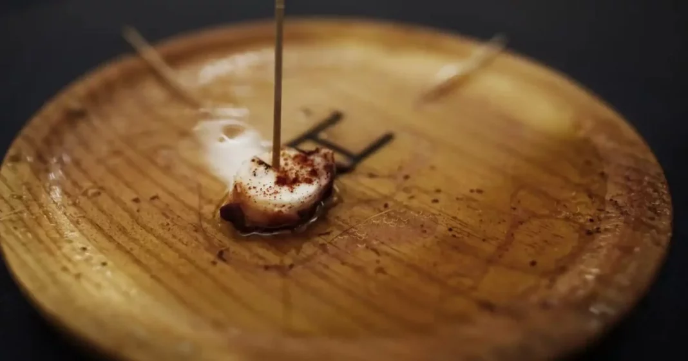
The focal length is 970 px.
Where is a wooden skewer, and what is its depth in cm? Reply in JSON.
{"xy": [466, 67], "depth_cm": 36.4}
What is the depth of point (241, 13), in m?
0.437
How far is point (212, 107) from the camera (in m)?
0.347
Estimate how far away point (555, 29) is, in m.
0.428
